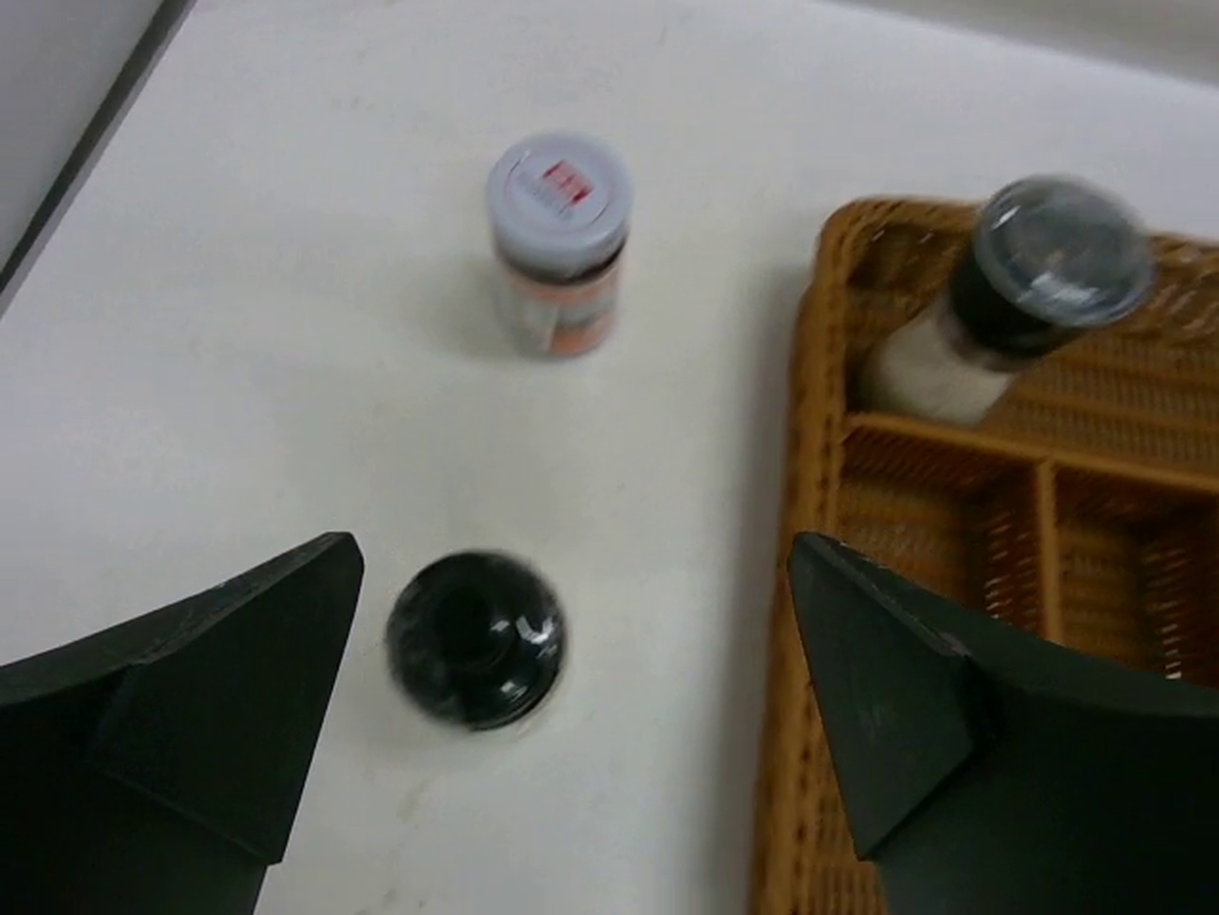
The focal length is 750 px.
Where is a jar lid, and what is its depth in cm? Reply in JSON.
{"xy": [557, 189], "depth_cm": 31.3}
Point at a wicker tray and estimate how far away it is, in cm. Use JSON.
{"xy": [1073, 532], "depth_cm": 36.5}
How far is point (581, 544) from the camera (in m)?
0.36
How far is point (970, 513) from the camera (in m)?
0.36
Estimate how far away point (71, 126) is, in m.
0.45
